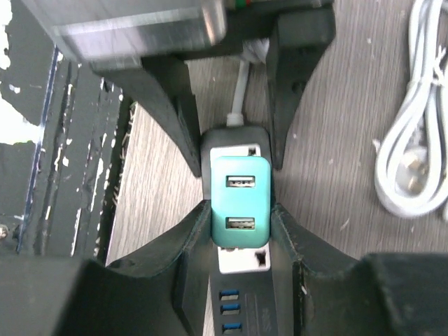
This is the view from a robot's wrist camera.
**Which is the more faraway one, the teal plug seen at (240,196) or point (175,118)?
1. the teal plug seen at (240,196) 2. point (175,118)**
2

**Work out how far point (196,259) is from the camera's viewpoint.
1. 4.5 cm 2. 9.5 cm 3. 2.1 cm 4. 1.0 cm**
2

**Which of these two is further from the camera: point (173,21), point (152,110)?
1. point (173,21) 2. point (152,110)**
2

